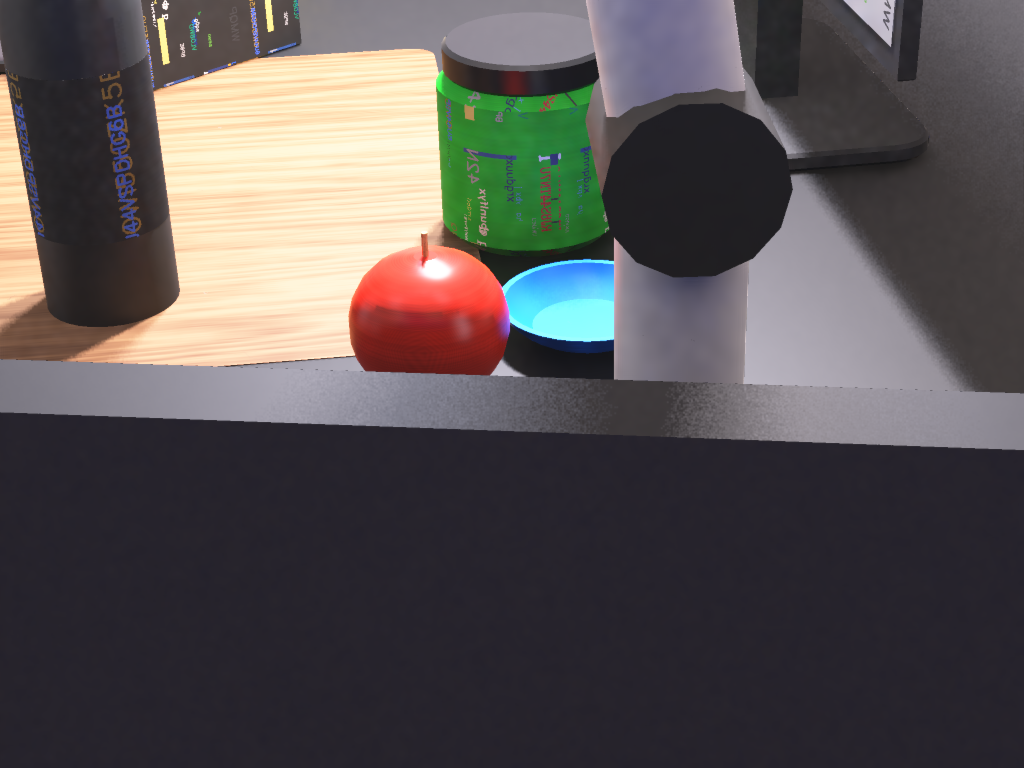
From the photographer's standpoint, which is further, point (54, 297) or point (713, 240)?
point (54, 297)

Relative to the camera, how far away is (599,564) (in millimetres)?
330

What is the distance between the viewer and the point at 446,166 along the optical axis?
2.731ft

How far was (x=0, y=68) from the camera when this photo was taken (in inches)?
42.48

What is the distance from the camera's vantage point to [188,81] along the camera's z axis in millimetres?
1059

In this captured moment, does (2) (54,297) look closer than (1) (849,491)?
No

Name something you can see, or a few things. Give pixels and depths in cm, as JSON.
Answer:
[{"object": "jar", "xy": [519, 134], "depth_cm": 79.8}]

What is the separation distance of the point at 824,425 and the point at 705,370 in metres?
0.28

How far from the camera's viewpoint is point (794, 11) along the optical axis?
95.9cm

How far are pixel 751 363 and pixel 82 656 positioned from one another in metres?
0.43

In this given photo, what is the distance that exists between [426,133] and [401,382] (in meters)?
0.66

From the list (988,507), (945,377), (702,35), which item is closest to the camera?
(988,507)

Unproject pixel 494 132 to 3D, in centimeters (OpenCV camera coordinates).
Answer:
(-0.8, -11.4, 80.0)

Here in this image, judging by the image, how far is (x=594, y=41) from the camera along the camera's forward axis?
55.5 centimetres

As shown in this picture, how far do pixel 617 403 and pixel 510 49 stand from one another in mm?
506

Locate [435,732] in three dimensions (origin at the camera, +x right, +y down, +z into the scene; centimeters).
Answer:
(-1.5, 7.0, 35.5)

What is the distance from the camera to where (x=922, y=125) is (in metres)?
0.94

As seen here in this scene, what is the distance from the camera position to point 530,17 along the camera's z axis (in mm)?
846
